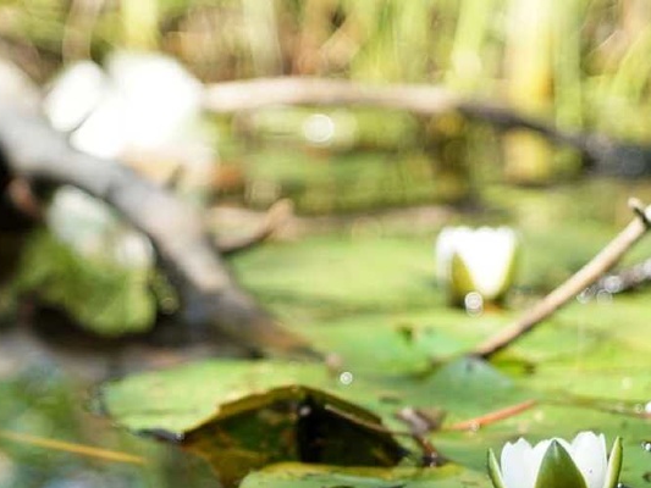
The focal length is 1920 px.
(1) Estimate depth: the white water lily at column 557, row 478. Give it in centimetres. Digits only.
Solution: 94.4
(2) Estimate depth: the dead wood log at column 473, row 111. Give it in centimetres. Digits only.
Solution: 239.4
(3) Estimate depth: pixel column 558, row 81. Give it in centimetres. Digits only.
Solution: 309.1
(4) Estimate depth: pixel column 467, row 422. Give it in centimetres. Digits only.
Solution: 114.3
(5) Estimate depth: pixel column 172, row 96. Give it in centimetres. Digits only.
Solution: 239.3
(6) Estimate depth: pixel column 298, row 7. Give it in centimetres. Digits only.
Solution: 347.9
